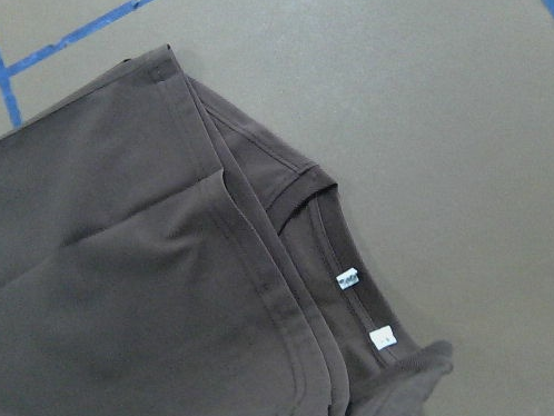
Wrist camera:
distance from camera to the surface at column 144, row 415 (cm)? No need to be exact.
About 34 centimeters.
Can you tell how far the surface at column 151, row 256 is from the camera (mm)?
About 363 millimeters.
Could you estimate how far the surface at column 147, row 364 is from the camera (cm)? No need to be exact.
About 34 centimeters.
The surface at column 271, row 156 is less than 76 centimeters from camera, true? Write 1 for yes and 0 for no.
1
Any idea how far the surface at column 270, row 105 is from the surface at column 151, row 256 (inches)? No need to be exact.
About 5 inches.
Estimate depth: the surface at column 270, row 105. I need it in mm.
About 379 millimeters.
